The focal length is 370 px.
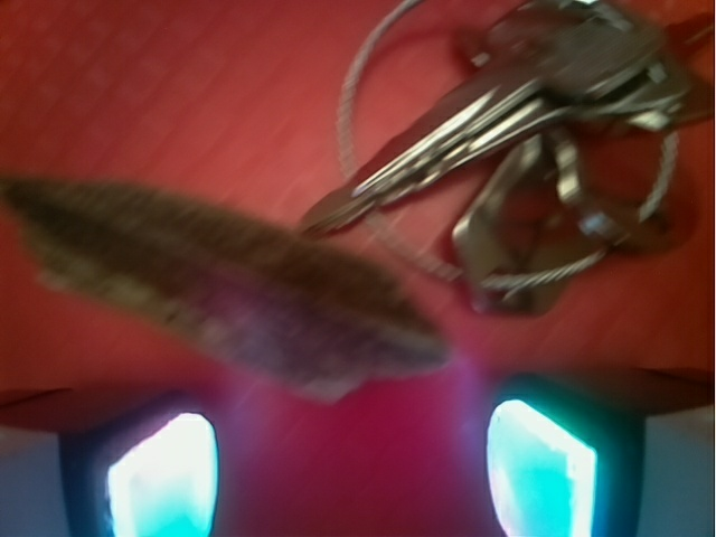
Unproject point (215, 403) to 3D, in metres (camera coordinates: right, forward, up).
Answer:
(-0.027, 0.077, -0.027)

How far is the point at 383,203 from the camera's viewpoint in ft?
0.228

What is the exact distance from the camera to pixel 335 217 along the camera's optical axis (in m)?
0.070

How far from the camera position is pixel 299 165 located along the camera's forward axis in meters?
0.074

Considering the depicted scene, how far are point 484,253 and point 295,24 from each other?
60 mm

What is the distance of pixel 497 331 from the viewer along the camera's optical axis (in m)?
0.072

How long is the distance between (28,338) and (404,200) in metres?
0.092

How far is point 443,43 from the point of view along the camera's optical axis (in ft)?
0.232

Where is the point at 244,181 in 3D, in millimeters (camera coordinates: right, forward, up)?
(-20, 75, 19)

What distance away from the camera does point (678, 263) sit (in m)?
0.068

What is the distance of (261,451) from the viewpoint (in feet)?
0.251

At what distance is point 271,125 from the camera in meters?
0.074

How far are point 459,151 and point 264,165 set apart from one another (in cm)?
3.8

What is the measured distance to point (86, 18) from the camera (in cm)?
7.8

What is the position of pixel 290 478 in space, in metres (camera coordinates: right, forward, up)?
(-0.011, 0.076, -0.043)

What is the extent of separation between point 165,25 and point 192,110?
0.84 inches

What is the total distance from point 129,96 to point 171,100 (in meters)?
0.011

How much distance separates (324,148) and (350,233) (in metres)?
0.018
